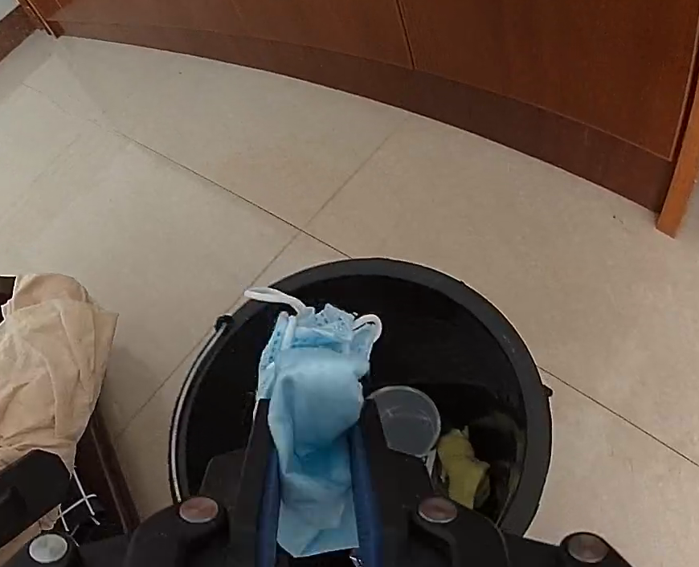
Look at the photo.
> Where in the image do you see the yellow scrap, and how far from the camera (in m)?
(463, 457), 0.44 metres
> Please determine how far apart the surface at (599, 38) and the surface at (59, 53) are. No need to be exact.
roughly 1.96 metres
> Quick one: depth of the surface at (644, 516)? No need to be exact.
roughly 0.40 metres
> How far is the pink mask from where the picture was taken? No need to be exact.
The camera can't see the pink mask from here.
> Give the pixel coordinates of the blue face mask.
(316, 425)
